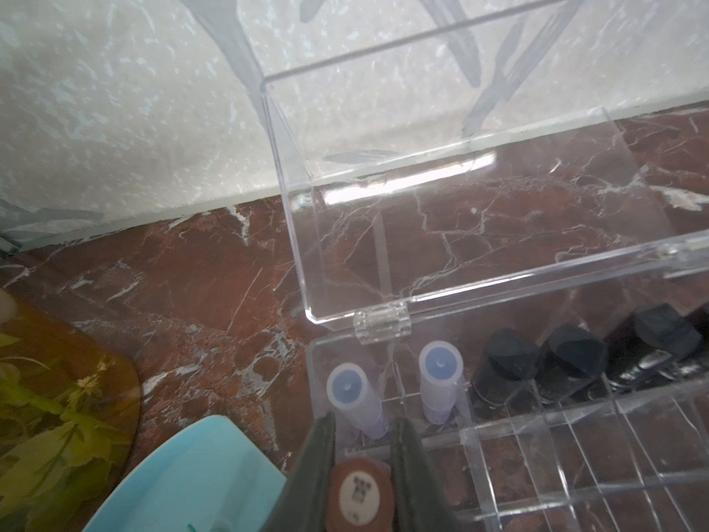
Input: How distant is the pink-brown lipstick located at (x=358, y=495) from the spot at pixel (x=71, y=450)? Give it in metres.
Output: 0.207
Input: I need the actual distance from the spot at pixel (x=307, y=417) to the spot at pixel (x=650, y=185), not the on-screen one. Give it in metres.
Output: 0.314
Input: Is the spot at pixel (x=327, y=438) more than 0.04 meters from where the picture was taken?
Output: yes
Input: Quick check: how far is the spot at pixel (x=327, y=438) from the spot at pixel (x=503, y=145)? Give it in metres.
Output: 0.310
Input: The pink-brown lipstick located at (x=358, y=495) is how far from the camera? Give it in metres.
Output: 0.069
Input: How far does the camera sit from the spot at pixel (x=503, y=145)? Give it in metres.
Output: 0.297
